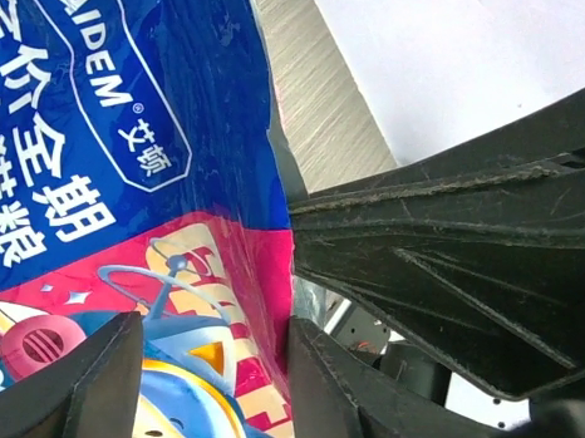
Q: Measure the gap from the fingertips to the pet food bag at (x=26, y=163). In cm, please. Just the number.
A: 7.6
